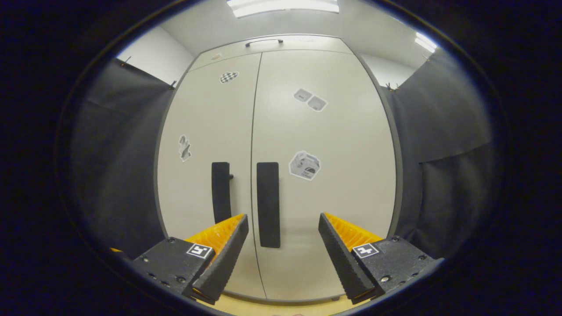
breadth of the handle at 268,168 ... 29 mm
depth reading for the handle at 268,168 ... 183 mm
